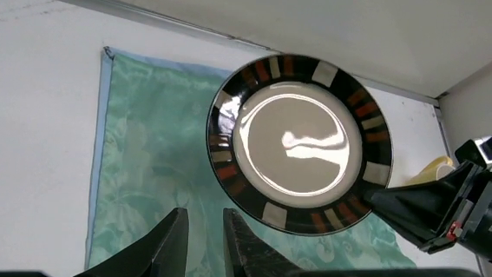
The distance between the camera and the green cloth at pixel (x=155, y=168) comes out to 0.51 m.
Of the two, the plate at pixel (x=299, y=141) and the yellow cup at pixel (x=441, y=167), the farther is the yellow cup.
The physical width of the plate at pixel (x=299, y=141) comes out to 0.21 m.
